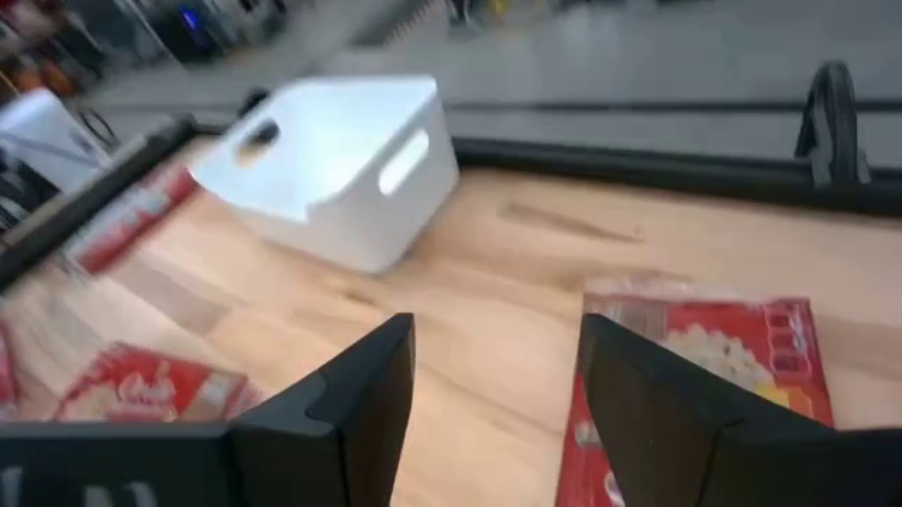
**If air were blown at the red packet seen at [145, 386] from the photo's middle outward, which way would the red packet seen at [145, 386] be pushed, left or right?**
left

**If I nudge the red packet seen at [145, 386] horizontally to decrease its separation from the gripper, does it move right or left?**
right

